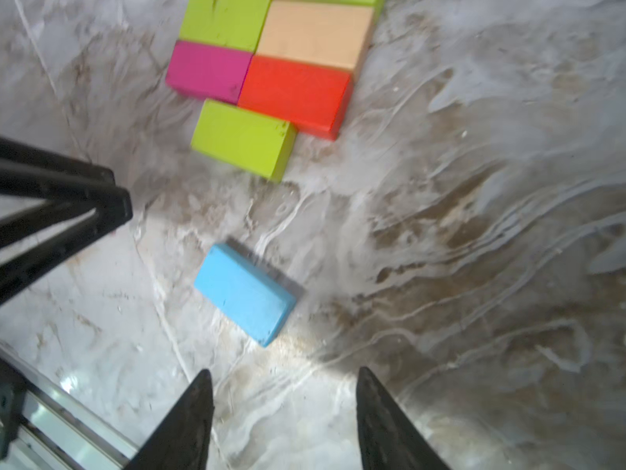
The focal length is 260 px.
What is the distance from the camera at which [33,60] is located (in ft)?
0.720

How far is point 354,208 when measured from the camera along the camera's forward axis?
14.6 centimetres

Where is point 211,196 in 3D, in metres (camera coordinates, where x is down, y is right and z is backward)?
(-0.024, -0.068, -0.168)

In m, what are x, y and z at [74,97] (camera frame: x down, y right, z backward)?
(-0.110, -0.205, -0.204)

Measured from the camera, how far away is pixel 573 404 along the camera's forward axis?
0.402 ft

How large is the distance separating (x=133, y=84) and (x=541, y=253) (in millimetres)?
272

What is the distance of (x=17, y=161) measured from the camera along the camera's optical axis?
0.111 meters

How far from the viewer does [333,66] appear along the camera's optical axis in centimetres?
13.8

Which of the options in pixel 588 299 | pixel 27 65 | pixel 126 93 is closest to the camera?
pixel 588 299

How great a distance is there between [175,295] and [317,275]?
3.95 inches

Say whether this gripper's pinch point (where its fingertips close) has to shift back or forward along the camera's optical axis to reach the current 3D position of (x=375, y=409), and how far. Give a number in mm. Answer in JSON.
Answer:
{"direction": "back", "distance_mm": 17}

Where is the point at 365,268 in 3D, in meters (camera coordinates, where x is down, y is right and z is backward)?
(0.017, 0.027, -0.144)

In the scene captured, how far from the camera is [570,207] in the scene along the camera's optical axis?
126mm

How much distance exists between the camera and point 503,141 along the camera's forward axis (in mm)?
132

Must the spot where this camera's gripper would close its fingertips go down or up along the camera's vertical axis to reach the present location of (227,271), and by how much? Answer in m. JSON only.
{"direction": "up", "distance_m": 0.031}

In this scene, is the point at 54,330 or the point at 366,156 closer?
the point at 366,156

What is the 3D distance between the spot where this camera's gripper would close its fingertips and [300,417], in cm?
7.1

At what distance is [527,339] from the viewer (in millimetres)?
127

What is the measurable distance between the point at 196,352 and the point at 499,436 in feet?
0.538

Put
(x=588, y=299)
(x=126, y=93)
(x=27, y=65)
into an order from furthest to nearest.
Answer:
(x=27, y=65)
(x=126, y=93)
(x=588, y=299)

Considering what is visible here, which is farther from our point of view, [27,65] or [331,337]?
[27,65]

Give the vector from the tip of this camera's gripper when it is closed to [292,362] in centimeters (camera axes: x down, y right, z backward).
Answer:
(1.8, -0.3, -5.6)

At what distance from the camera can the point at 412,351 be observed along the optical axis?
0.137 m

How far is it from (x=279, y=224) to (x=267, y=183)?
0.083 feet

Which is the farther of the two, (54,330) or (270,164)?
(54,330)

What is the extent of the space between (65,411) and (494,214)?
1.064 ft

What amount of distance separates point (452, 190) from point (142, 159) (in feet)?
0.666
